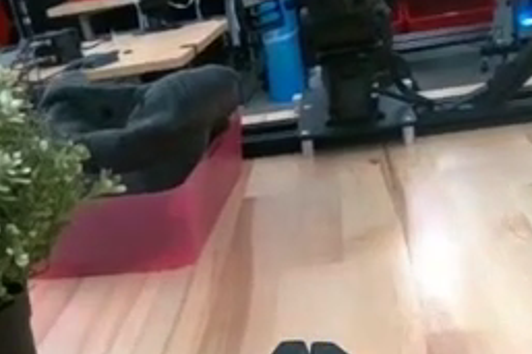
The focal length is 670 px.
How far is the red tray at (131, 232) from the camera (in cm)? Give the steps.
Real size ≈ 6.7 cm
Edges: (139, 195), (182, 266)
Size in the image = sqrt((182 - 139)^2 + (266 - 195)^2) = 83 px
Depth = focal length * real size / size in the image = 670 * 6.7 / 83 = 54.1 cm
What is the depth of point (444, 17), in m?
4.38
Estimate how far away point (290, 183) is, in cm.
66.1
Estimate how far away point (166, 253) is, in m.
0.52
